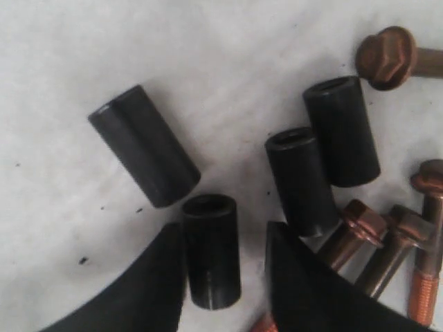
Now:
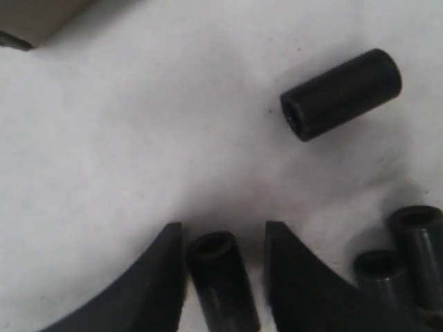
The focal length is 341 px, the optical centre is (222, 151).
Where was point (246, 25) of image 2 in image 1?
out of view
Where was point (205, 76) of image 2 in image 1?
out of view
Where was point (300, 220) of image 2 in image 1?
[207, 87]
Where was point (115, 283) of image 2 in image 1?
on the gripper
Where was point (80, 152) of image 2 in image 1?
out of view
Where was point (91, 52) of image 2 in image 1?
out of view
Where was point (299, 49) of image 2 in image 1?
out of view
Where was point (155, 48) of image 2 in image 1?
out of view
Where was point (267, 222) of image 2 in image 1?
on the gripper
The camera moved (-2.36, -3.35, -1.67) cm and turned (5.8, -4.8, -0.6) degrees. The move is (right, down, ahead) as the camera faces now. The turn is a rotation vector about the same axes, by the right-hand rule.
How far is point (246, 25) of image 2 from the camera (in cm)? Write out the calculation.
Match in image 1: out of view, so can't triangulate
Estimated depth ≈ 11.3 cm
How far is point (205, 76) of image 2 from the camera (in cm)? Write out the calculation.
Match in image 1: out of view, so can't triangulate
Estimated depth ≈ 11.2 cm
